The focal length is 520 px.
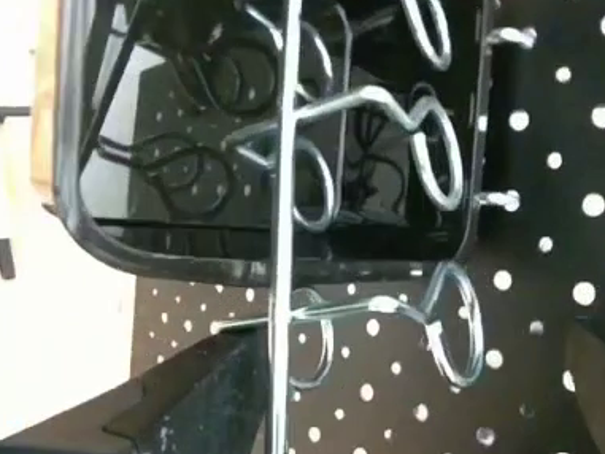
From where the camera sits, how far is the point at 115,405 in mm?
68

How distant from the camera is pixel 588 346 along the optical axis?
9.0 cm

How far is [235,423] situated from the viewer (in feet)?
0.280

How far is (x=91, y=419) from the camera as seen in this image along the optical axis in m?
0.064

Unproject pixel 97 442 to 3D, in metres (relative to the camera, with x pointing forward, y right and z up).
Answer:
(0.057, -0.022, -0.023)

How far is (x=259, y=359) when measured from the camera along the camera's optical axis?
0.313 feet

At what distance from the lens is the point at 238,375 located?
0.086 metres

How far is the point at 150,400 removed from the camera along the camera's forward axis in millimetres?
68

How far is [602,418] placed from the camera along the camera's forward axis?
0.085 metres

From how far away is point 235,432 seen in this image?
86 millimetres

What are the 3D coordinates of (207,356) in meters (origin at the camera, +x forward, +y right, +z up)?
(0.083, -0.015, -0.020)
